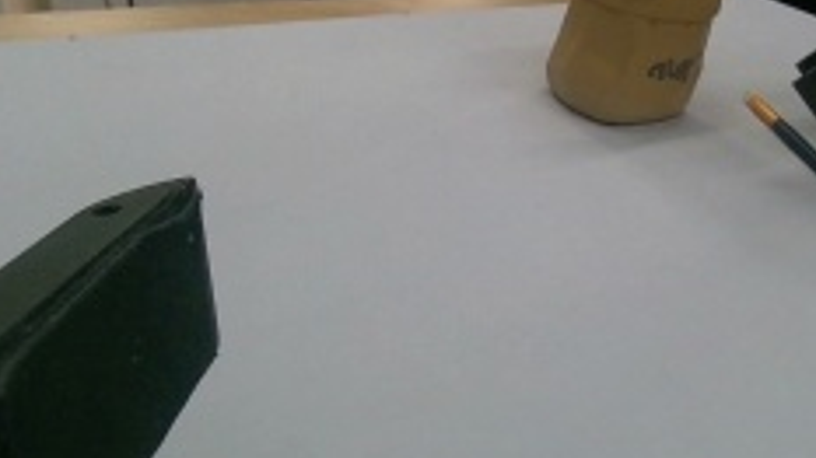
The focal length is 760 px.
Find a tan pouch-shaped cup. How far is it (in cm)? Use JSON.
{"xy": [635, 29], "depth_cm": 37.7}
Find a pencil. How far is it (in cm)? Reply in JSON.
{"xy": [758, 103], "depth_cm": 45.6}
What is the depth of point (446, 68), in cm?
43.7
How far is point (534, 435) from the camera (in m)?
0.212
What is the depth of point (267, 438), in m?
0.196
